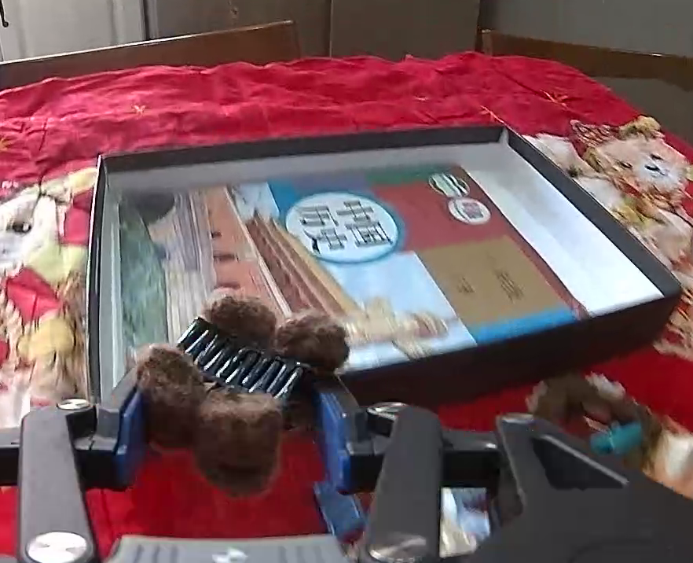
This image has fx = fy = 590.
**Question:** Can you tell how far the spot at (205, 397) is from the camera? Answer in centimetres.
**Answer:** Around 13.0 centimetres.

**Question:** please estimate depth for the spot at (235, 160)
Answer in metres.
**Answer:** Depth: 0.395 metres.

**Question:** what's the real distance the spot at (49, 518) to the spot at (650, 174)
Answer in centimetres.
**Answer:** Estimated: 56.4 centimetres.

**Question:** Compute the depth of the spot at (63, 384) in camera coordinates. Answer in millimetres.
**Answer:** The depth is 251 millimetres.

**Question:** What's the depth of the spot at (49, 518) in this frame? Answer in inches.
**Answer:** About 2.5 inches.

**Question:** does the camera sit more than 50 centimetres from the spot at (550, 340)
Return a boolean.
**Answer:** False

